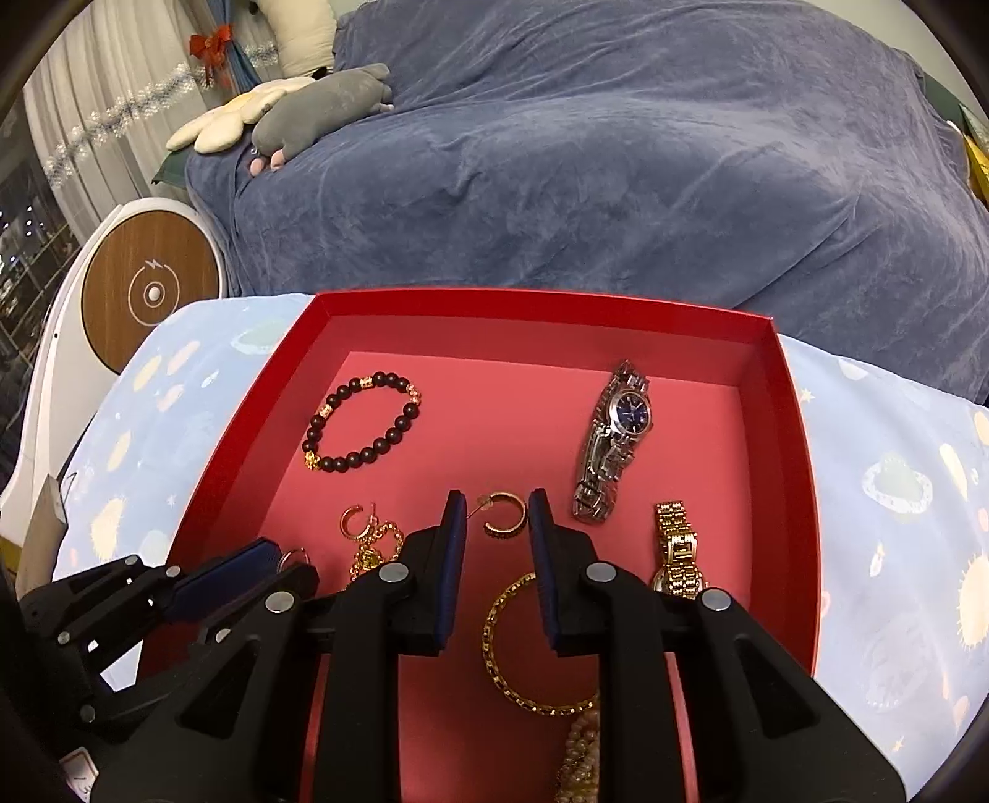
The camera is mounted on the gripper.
Would you say the silver watch is narrower than 5 cm? Yes or no?
=> Yes.
If the silver watch at (623,411) had to go to where the red tray at (510,372) is, what would the move be in the camera's left/right, up/down and forward/back directions? Answer in centimeters. No need to be exact.
=> Left: 5 cm, then up: 2 cm, then forward: 4 cm.
